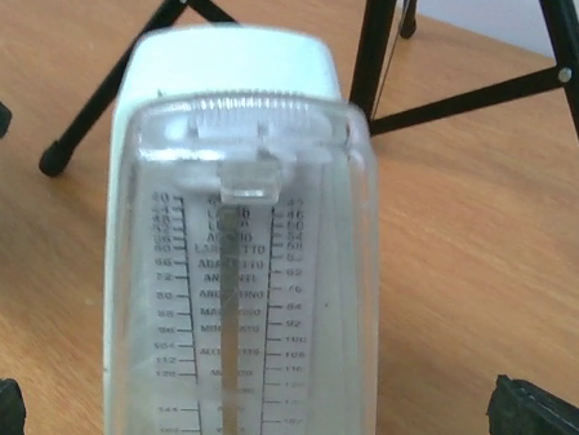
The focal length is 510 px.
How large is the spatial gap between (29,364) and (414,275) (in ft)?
0.736

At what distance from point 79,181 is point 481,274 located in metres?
0.277

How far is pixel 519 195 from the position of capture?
0.378 m

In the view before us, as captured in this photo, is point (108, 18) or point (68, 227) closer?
point (68, 227)

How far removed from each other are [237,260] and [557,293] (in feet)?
0.927

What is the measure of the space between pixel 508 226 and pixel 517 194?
0.122 ft

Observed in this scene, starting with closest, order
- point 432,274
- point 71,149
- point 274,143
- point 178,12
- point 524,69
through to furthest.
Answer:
point 274,143 < point 178,12 < point 432,274 < point 71,149 < point 524,69

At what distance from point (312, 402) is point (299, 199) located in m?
0.059

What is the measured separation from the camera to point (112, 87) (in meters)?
0.316

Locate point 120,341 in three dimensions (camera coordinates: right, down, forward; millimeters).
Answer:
(-36, 27, 106)

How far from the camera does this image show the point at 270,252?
0.093 metres

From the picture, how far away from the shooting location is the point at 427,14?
1.948 feet

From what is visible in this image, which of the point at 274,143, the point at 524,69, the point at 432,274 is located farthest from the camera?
the point at 524,69

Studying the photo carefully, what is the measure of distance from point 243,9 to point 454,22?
9.32 inches

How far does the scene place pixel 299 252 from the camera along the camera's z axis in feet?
0.307

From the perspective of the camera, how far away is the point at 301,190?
0.084m

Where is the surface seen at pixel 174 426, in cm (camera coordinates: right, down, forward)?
(-2.9, 5.3, 12.5)

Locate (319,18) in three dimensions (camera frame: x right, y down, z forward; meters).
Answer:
(0.032, -0.221, 0.571)

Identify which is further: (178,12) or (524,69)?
(524,69)

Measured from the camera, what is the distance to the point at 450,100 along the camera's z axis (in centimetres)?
30.1

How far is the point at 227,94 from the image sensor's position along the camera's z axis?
0.079 m

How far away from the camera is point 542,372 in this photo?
275 millimetres

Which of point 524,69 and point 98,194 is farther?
point 524,69
